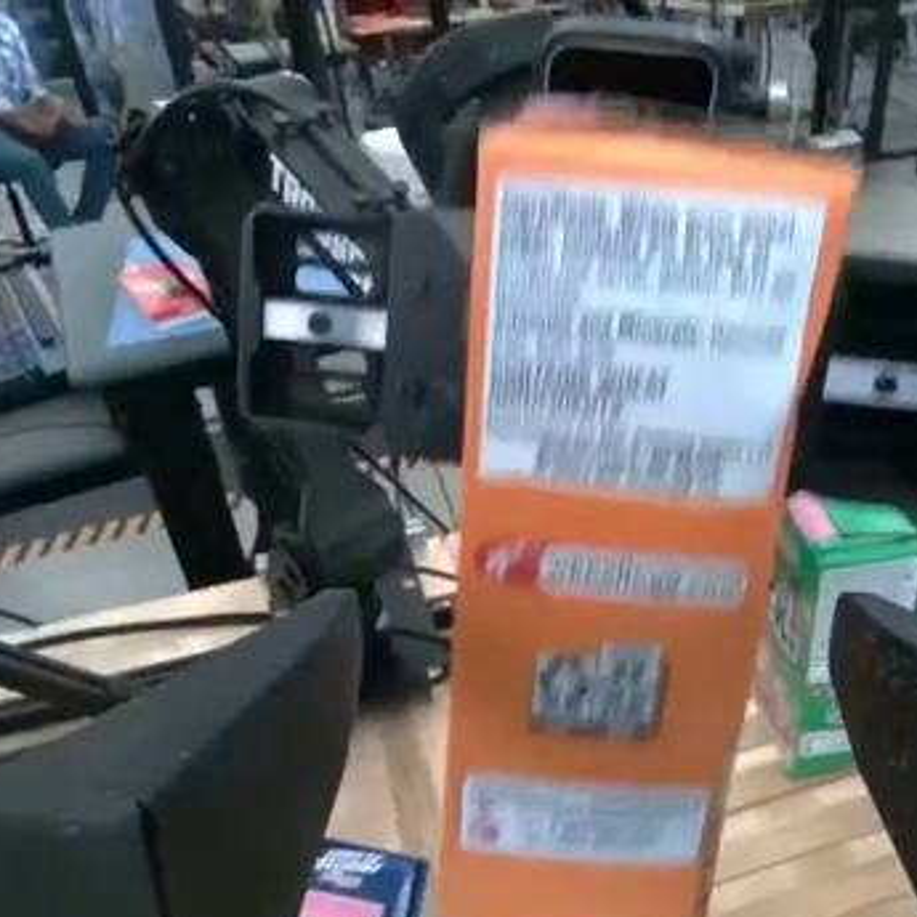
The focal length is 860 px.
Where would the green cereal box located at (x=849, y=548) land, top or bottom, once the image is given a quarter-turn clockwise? bottom
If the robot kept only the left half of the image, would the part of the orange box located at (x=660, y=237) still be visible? no
